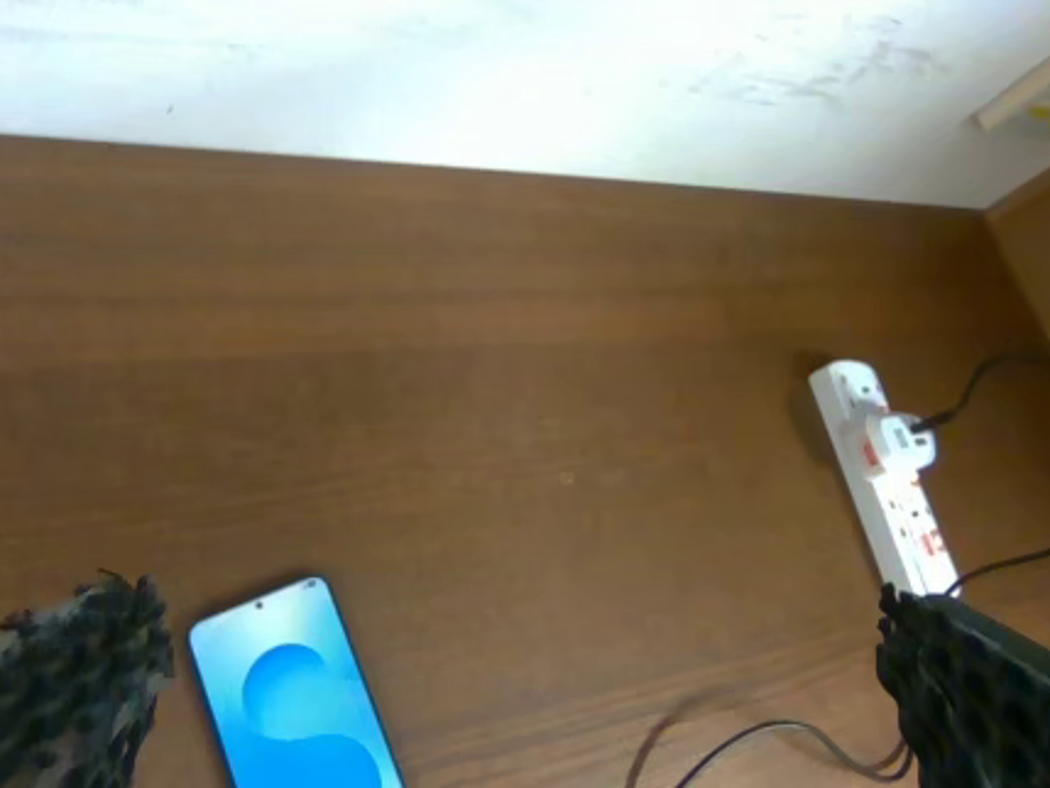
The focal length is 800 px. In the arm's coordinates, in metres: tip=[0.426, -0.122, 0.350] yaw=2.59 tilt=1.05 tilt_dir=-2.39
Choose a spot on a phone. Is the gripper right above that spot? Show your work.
Phone: at (297, 723)
Going straight down, the gripper lands at: (212, 761)
Offset right in the picture ≈ 0.036 m
Offset up in the picture ≈ 0.018 m
Picture right, in the arm's axes = (cos(yaw), sin(yaw)) = (cos(2.59), sin(2.59)) = (-0.852, 0.524)
Picture up, in the arm's axes = (-sin(yaw), cos(yaw)) = (-0.524, -0.852)
Move = offset right × picture right + offset up × picture up = 0.036 × (-0.852, 0.524) + 0.018 × (-0.524, -0.852) = (-0.040, 0.004) m
New position = tip + move = (0.426, -0.122) + (-0.040, 0.004) = (0.386, -0.118) m
Distance to move = √((-0.040)² + 0.004²) = 0.040 m
Lined up (within 0.02 m)? 0.040 ≥ 0.02, so no
